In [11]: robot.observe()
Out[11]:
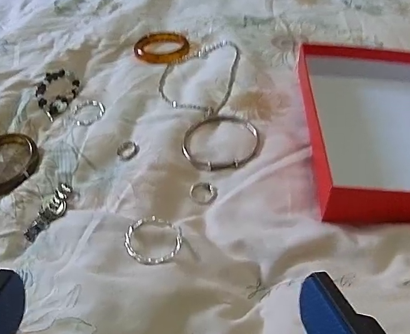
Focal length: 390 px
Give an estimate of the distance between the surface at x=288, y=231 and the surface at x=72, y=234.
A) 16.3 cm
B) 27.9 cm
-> A)
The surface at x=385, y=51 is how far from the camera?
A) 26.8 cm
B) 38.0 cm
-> B)
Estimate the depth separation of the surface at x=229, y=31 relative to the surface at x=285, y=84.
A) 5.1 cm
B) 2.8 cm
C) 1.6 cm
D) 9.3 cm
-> D)
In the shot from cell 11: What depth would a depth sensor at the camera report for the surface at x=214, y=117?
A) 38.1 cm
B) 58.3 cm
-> A)
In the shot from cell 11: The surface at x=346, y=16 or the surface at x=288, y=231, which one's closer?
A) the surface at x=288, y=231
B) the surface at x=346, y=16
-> A)
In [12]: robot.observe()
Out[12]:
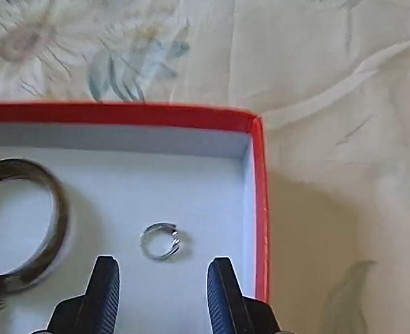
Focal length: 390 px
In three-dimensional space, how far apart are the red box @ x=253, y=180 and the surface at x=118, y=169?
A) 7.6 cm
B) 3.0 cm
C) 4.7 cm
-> A)
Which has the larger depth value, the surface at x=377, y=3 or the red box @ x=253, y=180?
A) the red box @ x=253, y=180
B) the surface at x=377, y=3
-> B)
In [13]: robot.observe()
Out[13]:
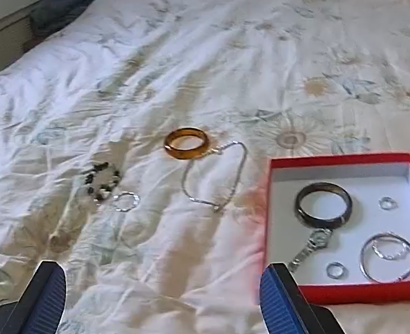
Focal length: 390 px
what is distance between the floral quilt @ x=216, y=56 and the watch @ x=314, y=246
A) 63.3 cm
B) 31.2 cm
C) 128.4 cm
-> A)
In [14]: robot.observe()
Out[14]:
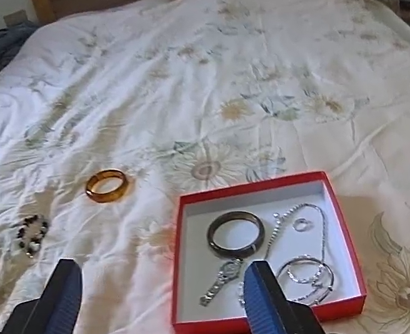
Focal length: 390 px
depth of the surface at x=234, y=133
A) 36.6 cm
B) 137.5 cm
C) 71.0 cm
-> C)
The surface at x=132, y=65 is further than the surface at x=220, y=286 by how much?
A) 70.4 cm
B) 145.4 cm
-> A)
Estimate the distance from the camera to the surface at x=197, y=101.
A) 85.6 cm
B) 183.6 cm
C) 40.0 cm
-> A)
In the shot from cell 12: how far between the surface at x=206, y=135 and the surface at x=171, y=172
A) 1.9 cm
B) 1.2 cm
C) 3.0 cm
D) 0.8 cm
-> C)
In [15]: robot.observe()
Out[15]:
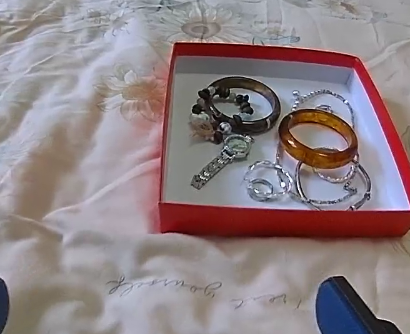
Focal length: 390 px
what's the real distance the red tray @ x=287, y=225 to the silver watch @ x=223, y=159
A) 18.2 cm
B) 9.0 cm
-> B)
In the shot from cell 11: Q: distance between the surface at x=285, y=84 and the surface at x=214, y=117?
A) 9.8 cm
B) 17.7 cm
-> A)
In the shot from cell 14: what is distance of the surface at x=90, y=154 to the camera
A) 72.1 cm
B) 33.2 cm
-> A)
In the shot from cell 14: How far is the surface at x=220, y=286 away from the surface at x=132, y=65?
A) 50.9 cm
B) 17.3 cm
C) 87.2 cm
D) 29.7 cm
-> C)
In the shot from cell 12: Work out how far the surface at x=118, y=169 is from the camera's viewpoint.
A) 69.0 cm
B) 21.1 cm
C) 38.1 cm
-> B)
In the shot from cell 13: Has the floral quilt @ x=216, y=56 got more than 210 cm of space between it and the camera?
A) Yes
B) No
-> B)
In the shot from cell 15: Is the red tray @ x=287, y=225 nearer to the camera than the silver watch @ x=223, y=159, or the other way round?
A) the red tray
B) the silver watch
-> A)
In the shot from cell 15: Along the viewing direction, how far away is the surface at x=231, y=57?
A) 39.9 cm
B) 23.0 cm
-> A)
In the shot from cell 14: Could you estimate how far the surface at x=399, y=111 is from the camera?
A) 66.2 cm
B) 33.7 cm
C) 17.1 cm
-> A)
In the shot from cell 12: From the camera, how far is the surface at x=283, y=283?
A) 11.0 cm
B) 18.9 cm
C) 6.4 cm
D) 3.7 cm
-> B)
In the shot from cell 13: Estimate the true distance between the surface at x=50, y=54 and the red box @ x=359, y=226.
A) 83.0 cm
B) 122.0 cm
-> B)
